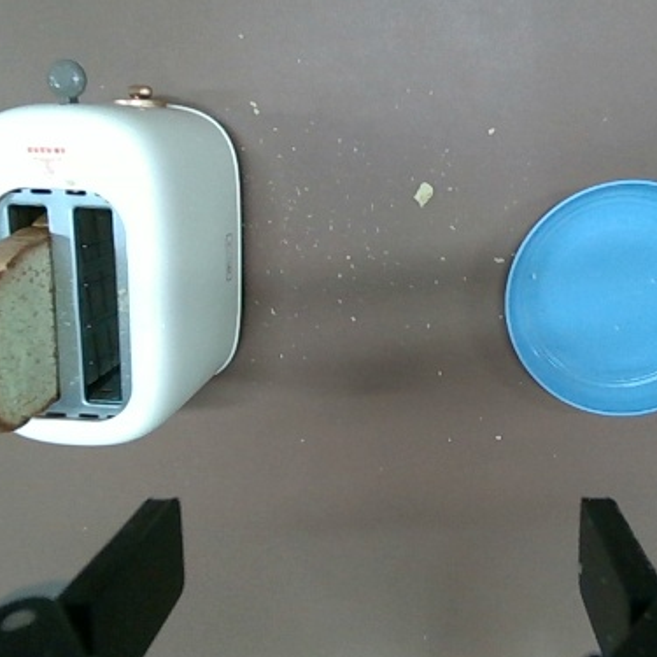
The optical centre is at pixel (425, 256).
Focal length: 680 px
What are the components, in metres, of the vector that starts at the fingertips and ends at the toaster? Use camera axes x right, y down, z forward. (-0.168, -0.105, 0.248)
